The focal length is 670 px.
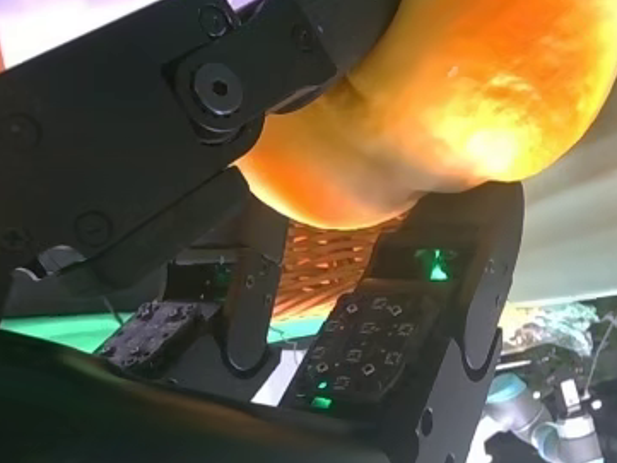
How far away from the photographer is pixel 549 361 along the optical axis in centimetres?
121.2

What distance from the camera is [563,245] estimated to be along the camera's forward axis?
0.15 m

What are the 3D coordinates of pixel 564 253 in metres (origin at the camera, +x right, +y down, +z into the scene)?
(0.061, 0.005, 0.151)

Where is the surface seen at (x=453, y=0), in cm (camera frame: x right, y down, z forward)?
(2.3, -3.6, 10.3)

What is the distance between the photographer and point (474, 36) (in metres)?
0.10

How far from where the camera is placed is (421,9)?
0.342 feet

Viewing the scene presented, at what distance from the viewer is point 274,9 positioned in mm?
86

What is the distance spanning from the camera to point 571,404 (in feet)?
3.90

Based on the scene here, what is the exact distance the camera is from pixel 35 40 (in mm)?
178

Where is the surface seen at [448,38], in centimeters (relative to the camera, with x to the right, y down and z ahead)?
(2.2, -3.0, 10.2)

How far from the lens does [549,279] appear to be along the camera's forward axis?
157mm

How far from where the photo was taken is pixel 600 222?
14.0 centimetres
